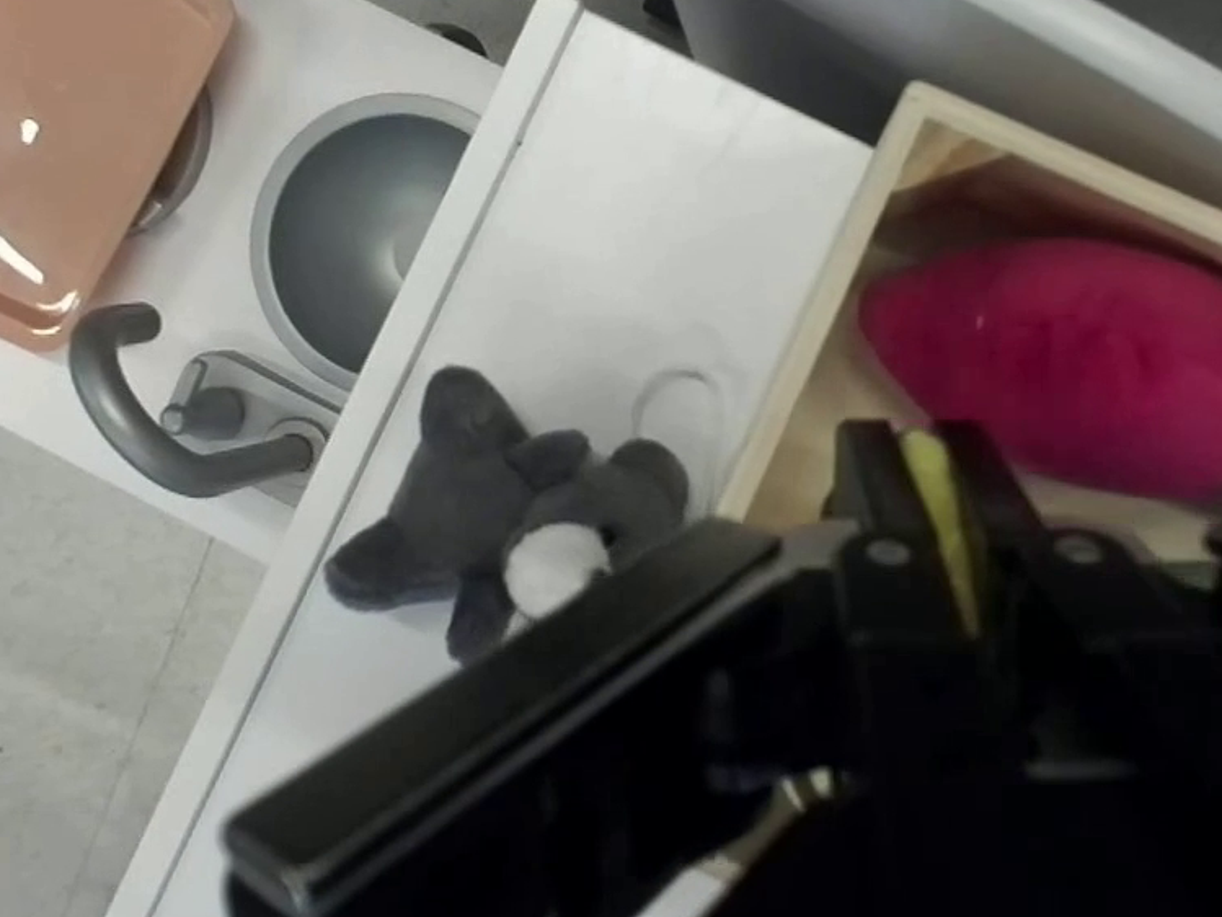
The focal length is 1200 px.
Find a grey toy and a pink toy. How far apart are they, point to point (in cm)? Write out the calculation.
Grey toy: at (428, 553), depth ≈ 22.3 cm
Pink toy: at (1087, 345), depth ≈ 18.4 cm
Difference across the image ≈ 11.7 cm
Depth difference = 22.3 - 18.4 = 3.9 cm
Total distance = sqrt(difference across the image^2 + depth difference^2) = sqrt(11.7^2 + 3.9^2) = 12.3 cm
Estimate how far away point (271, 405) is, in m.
0.614
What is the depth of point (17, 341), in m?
0.618
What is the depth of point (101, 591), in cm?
109.9
